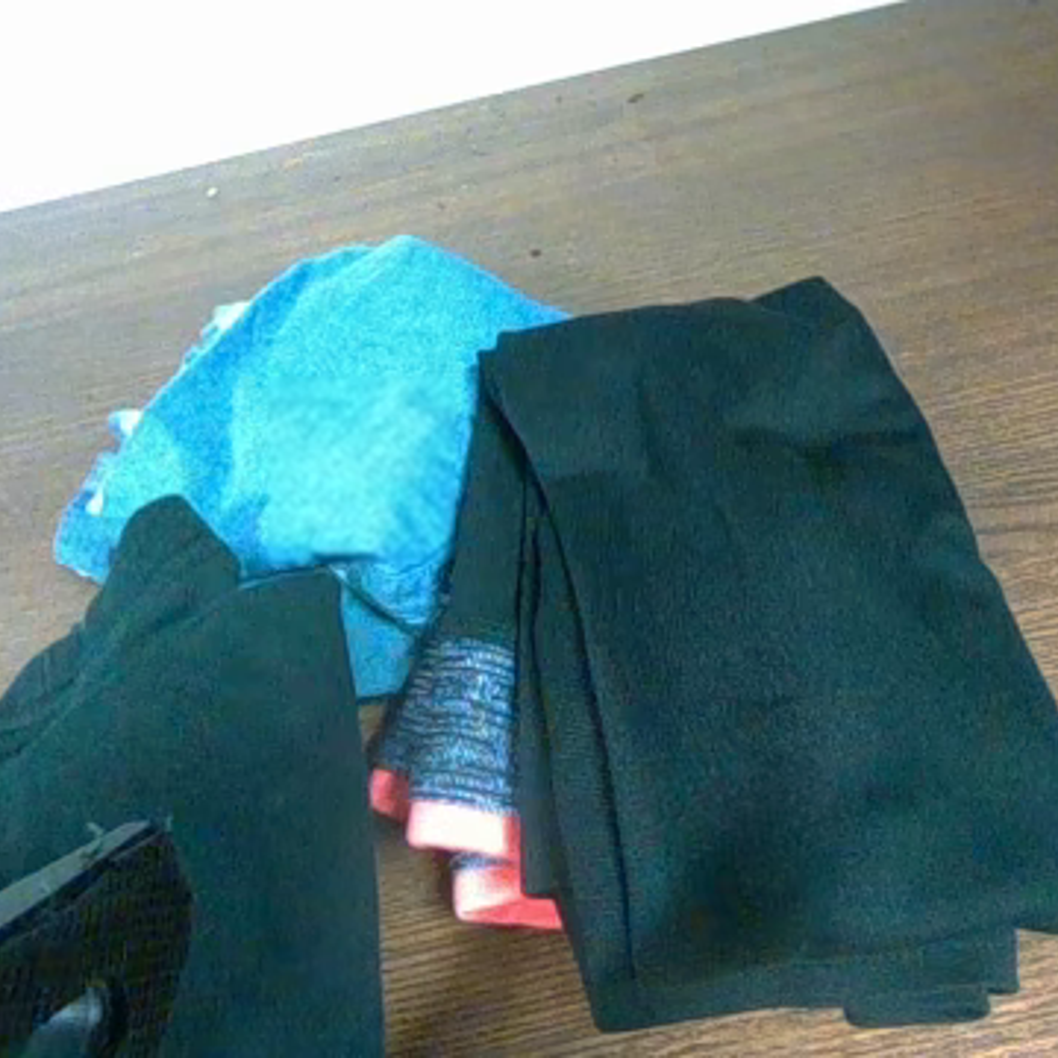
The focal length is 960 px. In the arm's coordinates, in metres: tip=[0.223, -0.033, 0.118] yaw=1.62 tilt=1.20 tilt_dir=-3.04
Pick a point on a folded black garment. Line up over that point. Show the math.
Folded black garment: at (765, 615)
Going straight down, the gripper lands: below the image
Offset right in the image ≈ 0.017 m
Offset up in the image ≈ 0.087 m
Image right, in the arm's axes = (cos(yaw), sin(yaw)) = (cos(1.62), sin(1.62)) = (-0.049, 0.999)
Image up, in the arm's axes = (-sin(yaw), cos(yaw)) = (-0.999, -0.049)
Move = offset right × image right + offset up × image up = 0.017 × (-0.049, 0.999) + 0.087 × (-0.999, -0.049) = (-0.088, 0.013) m
New position = tip + move = (0.223, -0.033) + (-0.088, 0.013) = (0.135, -0.020) m
Distance to move = √((-0.088)² + 0.013²) = 0.089 m
Lined up to begin with (within 0.02 m)? 0.089 ≥ 0.02, so no
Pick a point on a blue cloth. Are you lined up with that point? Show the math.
Blue cloth: at (339, 427)
Going straight down, the gripper lands: below the image
Offset right in the image ≈ -0.100 m
Offset up in the image ≈ 0.173 m
Image right, in the arm's axes = (cos(yaw), sin(yaw)) = (cos(1.62), sin(1.62)) = (-0.049, 0.999)
Image up, in the arm's axes = (-sin(yaw), cos(yaw)) = (-0.999, -0.049)
Move = offset right × image right + offset up × image up = -0.100 × (-0.049, 0.999) + 0.173 × (-0.999, -0.049) = (-0.168, -0.108) m
New position = tip + move = (0.223, -0.033) + (-0.168, -0.108) = (0.055, -0.141) m
Distance to move = √((-0.168)² + (-0.108)²) = 0.200 m
Lined up (within 0.02 m)? 0.200 ≥ 0.02, so no
